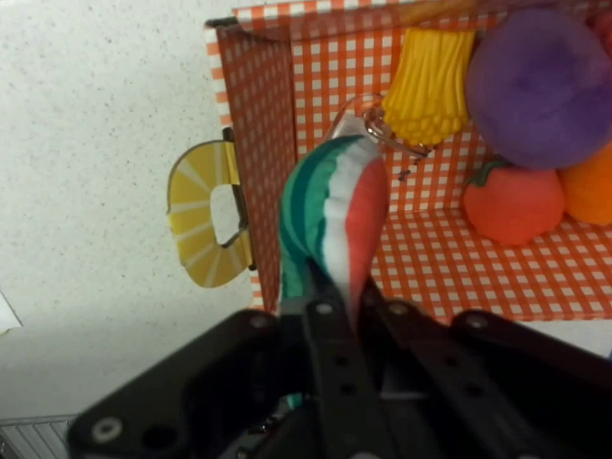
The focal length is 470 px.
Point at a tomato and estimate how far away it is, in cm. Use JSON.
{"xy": [515, 206], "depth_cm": 28.5}
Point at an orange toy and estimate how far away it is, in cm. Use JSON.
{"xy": [611, 177], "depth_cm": 26.4}
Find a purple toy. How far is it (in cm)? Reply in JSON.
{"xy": [546, 90], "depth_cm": 22.4}
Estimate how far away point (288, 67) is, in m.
0.287
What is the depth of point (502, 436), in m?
0.075
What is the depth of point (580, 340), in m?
0.385
